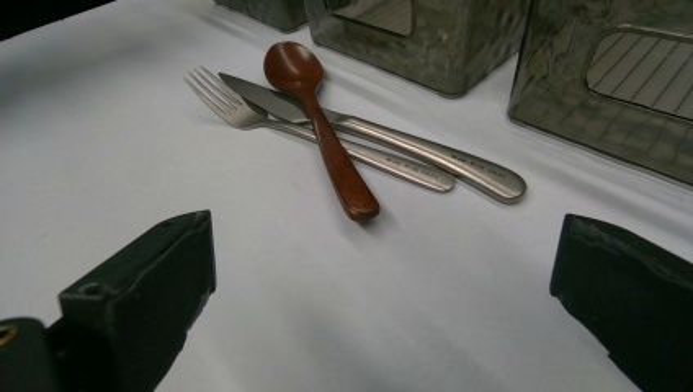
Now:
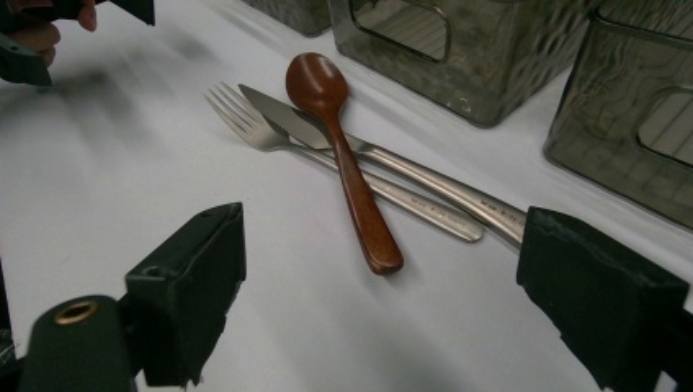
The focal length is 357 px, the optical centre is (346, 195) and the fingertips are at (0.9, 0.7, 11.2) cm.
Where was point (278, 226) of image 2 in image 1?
[258, 192]
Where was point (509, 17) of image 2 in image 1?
out of view
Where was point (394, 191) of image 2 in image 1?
[370, 154]
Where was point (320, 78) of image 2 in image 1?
[296, 62]
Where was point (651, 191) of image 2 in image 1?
[606, 138]
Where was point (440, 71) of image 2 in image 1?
[409, 49]
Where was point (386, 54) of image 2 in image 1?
[360, 41]
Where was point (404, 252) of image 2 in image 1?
[380, 202]
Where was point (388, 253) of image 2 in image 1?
[364, 201]
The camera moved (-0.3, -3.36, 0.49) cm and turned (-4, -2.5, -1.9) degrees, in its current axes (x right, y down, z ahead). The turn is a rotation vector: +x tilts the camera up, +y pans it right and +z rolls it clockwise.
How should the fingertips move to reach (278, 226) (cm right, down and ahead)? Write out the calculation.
In image 1: (258, 192)
Lens distortion: small
With the camera's turn undone = (258, 192) rotated by (4, 2.5, 1.9) degrees = (275, 165)
Shift in y = 165 - 226 = -61 px
Pixels from centre = 165 - 195 = -30 px
Depth = (focal length * move down - pixels from centre * move ahead) / shift = (357 * (-3.36) - (-30) * 0.49) / (-61) = (-1199.52 - (-14.7)) / (-61) = -1184.82 / (-61) = 19.4 cm
Right of the camera = (x - centre x) * depth / focal length = (278 - 346) * 19.4 / 357 = -3.7 cm
Down from the camera = (y - centre y) * depth / focal length = (226 - 195) * 19.4 / 357 = 1.7 cm
From the fingertips = (right, down, depth) - fingertips = (-3.7, 1.7, 19.4) - (0.9, 0.7, 11.2) = (-4.6, 1.0, 8.2) cm
Between the fingers? no
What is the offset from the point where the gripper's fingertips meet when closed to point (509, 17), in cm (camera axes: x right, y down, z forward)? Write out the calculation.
In image 1: out of view, so can't triangulate
Estimated depth: about 15.8 cm
Right of the camera = (x - centre x) * depth / focal length = (509 - 346) * 15.8 / 357 = 7.2 cm
Down from the camera = (y - centre y) * depth / focal length = (17 - 195) * 15.8 / 357 = -7.9 cm
From the fingertips = (right, down, depth) - fingertips = (7.2, -7.9, 15.8) - (0.9, 0.7, 11.2) = (6.3, -8.6, 4.6) cm
Between the fingers? no
